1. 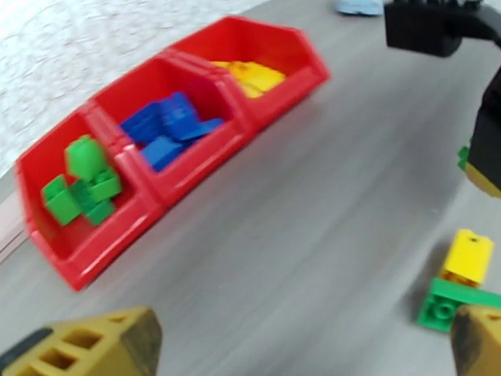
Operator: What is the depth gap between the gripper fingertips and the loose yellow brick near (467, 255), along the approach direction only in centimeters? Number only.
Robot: 10.7
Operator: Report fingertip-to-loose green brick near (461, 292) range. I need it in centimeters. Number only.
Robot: 16.0
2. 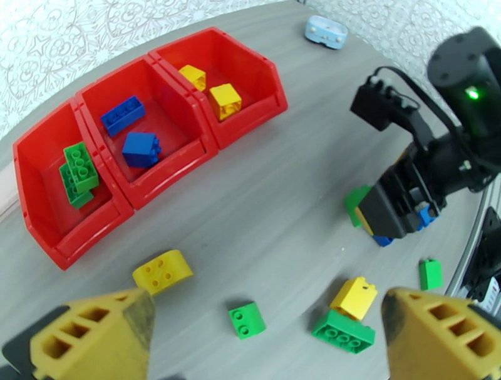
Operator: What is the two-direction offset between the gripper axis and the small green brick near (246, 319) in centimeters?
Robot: 1.7 to the left, 13.3 down
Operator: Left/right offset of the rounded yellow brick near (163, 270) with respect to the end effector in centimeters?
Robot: 10.3 to the left
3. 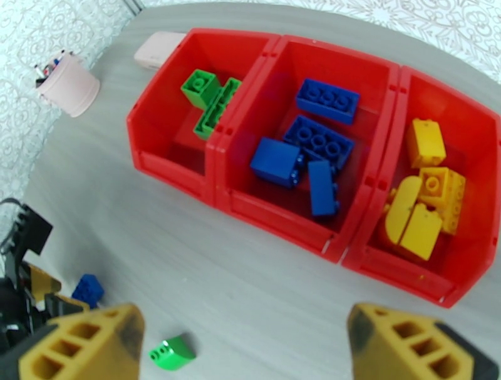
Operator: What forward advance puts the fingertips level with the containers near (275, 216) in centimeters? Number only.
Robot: 12.1
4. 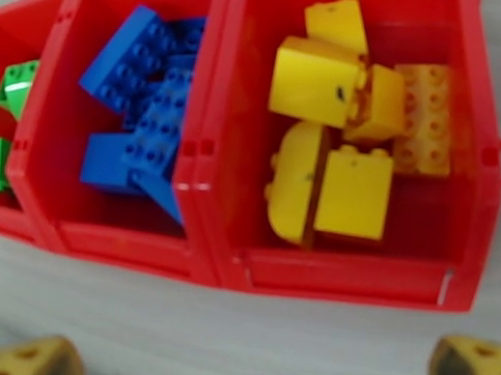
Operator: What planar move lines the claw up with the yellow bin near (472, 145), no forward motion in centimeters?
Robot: 7.8 to the right, 1.7 up
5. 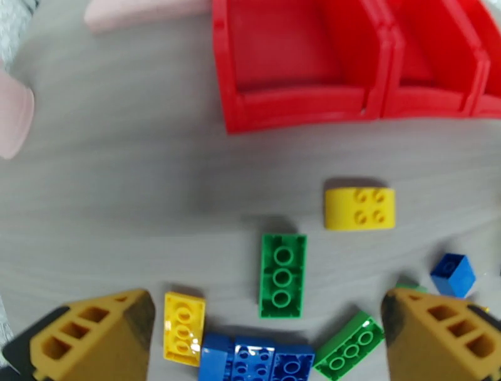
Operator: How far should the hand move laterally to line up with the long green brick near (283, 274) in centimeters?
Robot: 1.4 to the right
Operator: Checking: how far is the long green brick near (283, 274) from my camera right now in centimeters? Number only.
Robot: 18.4
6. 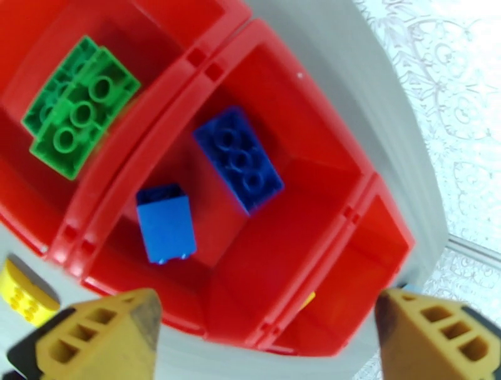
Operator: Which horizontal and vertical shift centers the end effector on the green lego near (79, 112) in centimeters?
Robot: 9.5 to the left, 6.8 up
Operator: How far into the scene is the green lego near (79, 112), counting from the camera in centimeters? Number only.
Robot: 10.4
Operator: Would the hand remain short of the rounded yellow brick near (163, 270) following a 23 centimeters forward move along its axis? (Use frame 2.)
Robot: no
